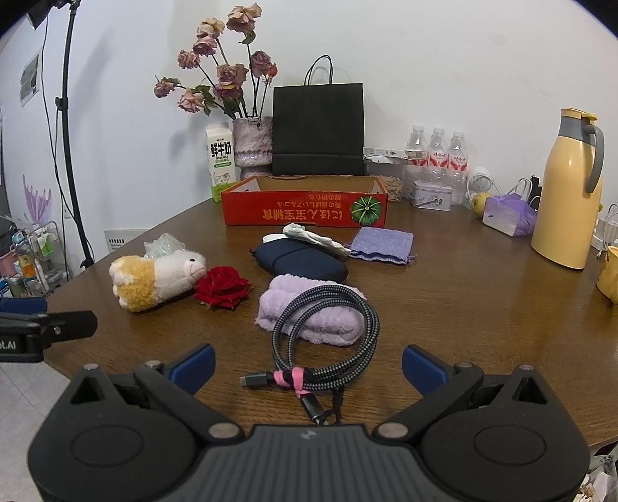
more remote of point <521, 264> and point <98, 215>: point <98, 215>
range point <197, 120> to point <98, 215> (cm): 77.2
measured depth of point <289, 340> (cm): 22.9
nearer of point <150, 164> and point <323, 400>: point <323, 400>
d(point <150, 164>, point <194, 99>) (cm): 48.5
distance point <323, 400> to point <521, 264> (cm): 42.4
